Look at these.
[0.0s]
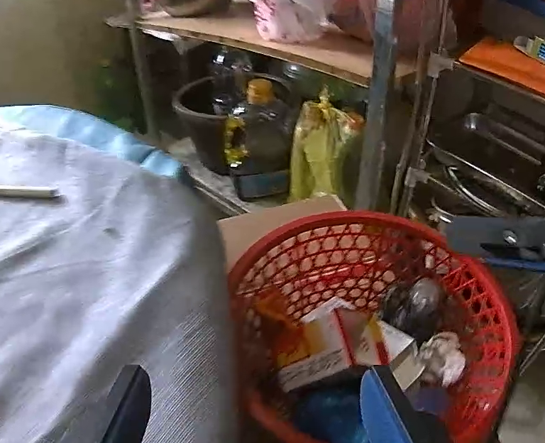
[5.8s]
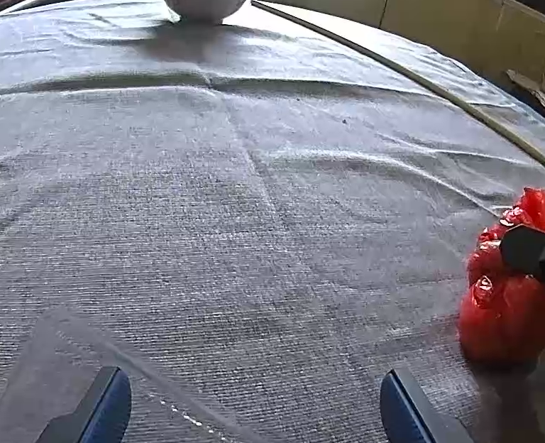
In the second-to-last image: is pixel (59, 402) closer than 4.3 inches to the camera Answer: No.
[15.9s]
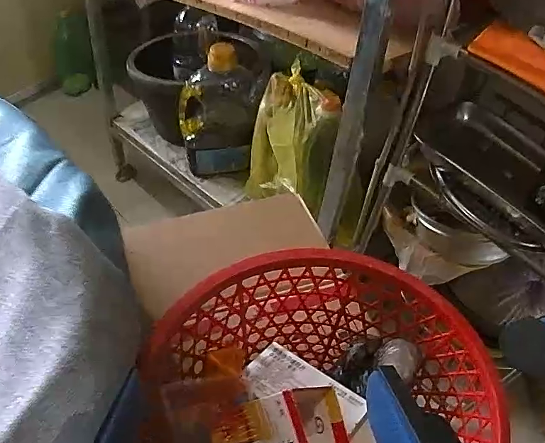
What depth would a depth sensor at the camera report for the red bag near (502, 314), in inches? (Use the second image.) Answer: 6.0 inches.
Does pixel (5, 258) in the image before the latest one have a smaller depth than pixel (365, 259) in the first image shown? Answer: Yes.
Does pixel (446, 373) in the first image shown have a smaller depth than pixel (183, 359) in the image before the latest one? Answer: No.
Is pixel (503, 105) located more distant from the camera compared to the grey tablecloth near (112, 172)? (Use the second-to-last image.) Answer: Yes.
